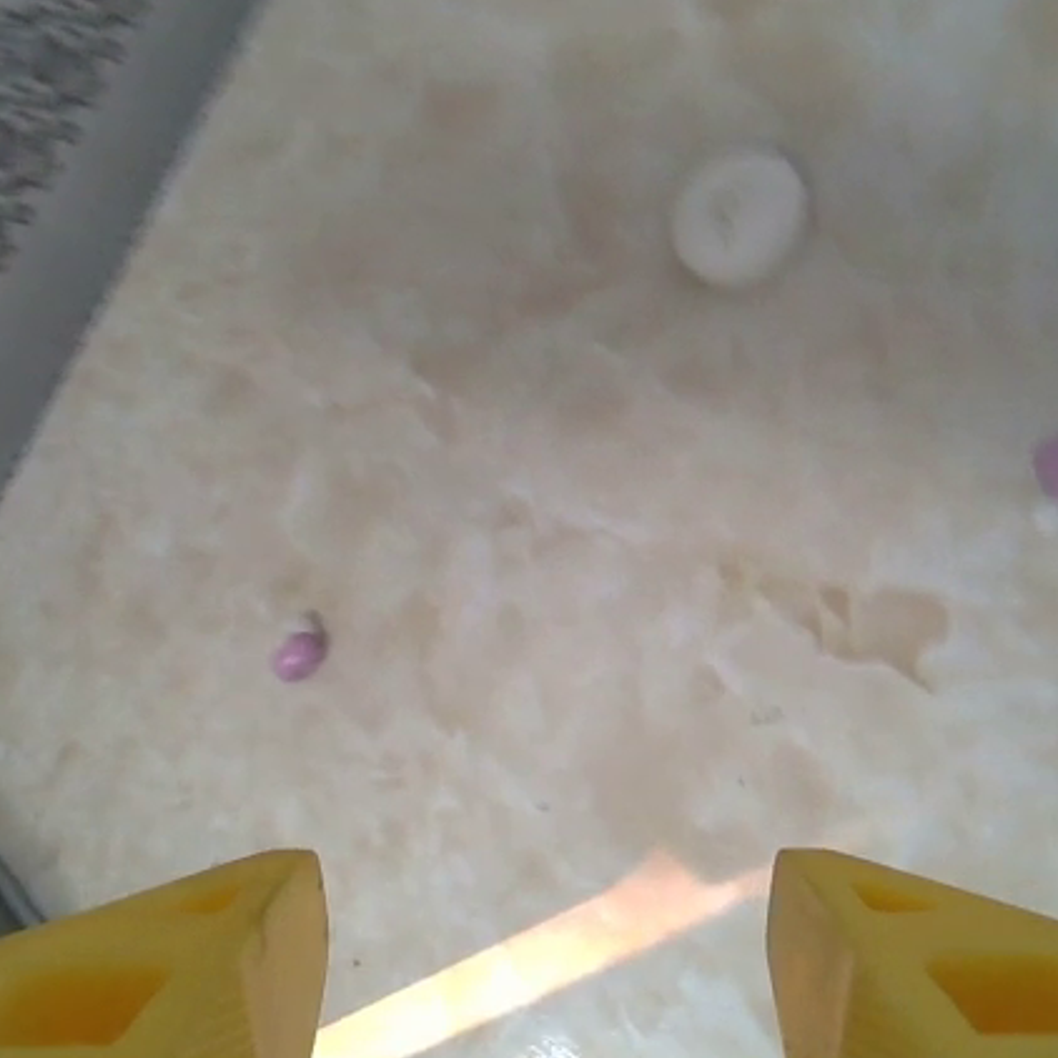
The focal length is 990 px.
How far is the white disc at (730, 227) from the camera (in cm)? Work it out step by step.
Actual size ≈ 5.0 cm
Opposite edges: (695, 272), (786, 159)
Apparent size = √((786 − 695)² + (272 − 159)²) = 145 px
Depth = focal length × actual size ÷ apparent size = 990 × 5.0 ÷ 145 = 34.1 cm
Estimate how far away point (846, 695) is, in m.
0.295
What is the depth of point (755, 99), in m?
0.384
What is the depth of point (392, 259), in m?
0.471
